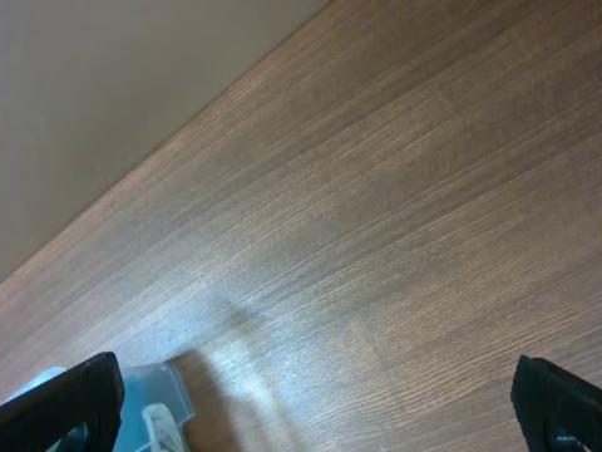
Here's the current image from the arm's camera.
container pixel: (156, 408)
dist the spot at pixel (245, 127) to the spot at pixel (98, 167): 181 millimetres.
the spot at pixel (485, 430) to the spot at pixel (438, 65) straight line: 320 millimetres.
